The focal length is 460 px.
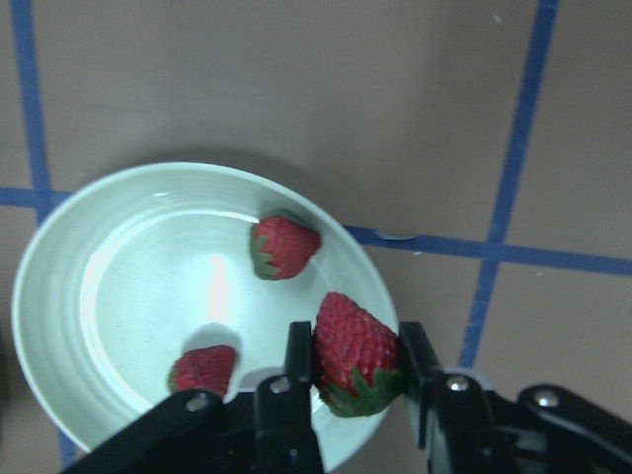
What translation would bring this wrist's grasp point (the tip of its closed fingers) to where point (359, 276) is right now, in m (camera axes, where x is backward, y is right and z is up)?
(-0.076, 0.007, 0.018)

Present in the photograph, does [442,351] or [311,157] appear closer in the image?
[311,157]

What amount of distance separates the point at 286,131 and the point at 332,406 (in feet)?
0.45

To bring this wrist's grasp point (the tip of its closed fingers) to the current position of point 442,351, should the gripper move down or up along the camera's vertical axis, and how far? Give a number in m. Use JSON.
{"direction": "down", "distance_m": 0.028}

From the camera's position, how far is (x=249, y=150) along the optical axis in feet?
0.76

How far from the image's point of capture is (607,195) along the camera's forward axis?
238mm

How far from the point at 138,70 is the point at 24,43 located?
5.4cm

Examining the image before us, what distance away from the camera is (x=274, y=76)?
22.0 centimetres

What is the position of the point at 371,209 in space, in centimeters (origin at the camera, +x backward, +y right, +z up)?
(-24.1, 2.5, 1.3)

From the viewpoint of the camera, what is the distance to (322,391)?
0.462 ft

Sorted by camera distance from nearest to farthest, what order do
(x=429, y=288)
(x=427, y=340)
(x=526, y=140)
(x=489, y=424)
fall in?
(x=489, y=424), (x=427, y=340), (x=526, y=140), (x=429, y=288)

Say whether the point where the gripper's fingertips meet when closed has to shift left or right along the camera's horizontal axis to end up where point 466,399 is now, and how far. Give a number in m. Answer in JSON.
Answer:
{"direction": "right", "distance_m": 0.021}

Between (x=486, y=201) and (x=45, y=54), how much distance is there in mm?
227

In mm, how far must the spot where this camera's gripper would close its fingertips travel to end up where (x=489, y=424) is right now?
71

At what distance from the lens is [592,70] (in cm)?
21.8

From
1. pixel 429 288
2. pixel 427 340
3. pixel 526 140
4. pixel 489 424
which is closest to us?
pixel 489 424

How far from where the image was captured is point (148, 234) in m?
0.24

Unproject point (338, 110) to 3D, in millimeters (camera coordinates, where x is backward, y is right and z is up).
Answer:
(-225, 7, 61)

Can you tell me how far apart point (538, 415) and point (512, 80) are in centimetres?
17.1

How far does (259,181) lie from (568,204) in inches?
6.27

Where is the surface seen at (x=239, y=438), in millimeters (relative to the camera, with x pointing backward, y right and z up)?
(-101, -18, -45)

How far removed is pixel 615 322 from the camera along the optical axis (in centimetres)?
26.1

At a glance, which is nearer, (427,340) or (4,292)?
(427,340)

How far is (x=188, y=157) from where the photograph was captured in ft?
0.76

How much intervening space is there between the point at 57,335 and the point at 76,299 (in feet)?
0.07

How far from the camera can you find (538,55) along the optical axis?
0.710 ft

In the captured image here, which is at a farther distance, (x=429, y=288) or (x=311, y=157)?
(x=429, y=288)
